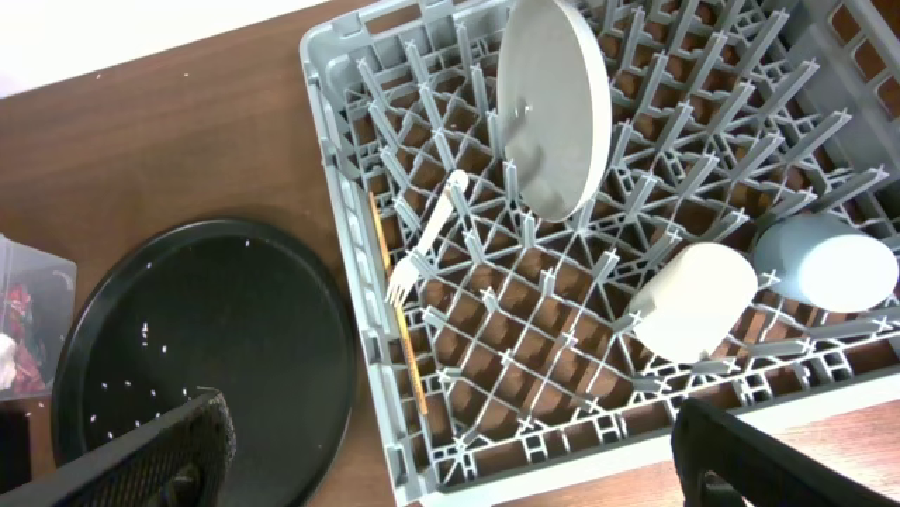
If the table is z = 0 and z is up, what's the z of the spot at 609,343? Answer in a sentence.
Measured up from the table, the spot at 609,343 is at 0.018 m.

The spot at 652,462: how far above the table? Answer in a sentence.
The spot at 652,462 is 0.023 m above the table.

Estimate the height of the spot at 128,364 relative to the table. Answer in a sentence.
Relative to the table, the height of the spot at 128,364 is 0.000 m.

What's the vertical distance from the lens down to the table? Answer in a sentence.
The lens's height over the table is 0.470 m.

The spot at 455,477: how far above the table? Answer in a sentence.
Measured up from the table, the spot at 455,477 is at 0.017 m.

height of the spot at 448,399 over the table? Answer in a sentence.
The spot at 448,399 is 0.017 m above the table.

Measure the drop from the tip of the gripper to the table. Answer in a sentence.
The fingertips are 0.371 m off the table.

